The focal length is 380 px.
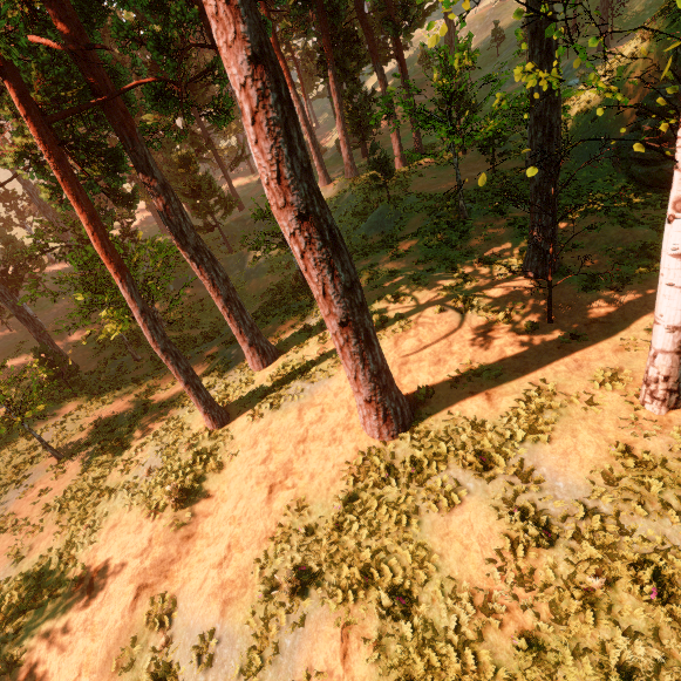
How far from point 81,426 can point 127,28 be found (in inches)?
657

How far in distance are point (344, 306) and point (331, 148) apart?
2065 inches

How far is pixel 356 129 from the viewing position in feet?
111

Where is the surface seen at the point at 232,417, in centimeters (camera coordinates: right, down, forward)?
(-414, 298, 1417)

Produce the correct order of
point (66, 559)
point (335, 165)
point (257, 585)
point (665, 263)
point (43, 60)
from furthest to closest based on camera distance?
point (335, 165) > point (66, 559) > point (43, 60) > point (257, 585) > point (665, 263)

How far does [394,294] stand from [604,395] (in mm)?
8689

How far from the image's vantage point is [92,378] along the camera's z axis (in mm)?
22866

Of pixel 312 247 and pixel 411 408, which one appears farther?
pixel 411 408

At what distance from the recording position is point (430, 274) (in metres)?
16.8

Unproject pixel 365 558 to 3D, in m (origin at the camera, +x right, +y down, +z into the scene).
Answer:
(0.55, 4.94, 8.31)

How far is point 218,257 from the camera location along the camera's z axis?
34293mm

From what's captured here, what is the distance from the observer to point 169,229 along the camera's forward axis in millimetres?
12832

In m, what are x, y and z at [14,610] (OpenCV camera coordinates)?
(-9.67, 8.00, 10.62)

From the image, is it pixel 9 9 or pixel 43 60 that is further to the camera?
pixel 9 9

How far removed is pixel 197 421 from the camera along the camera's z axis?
14822 millimetres

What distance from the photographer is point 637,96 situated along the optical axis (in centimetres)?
1975

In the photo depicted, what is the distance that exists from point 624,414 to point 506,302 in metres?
6.06

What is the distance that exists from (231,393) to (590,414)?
12275 mm

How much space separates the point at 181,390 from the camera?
18299 mm

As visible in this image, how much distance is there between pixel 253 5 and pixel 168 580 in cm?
1277

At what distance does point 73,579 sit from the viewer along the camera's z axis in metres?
10.7

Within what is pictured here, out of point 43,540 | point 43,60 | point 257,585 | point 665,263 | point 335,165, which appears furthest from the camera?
point 335,165

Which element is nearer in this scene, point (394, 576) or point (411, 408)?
point (394, 576)
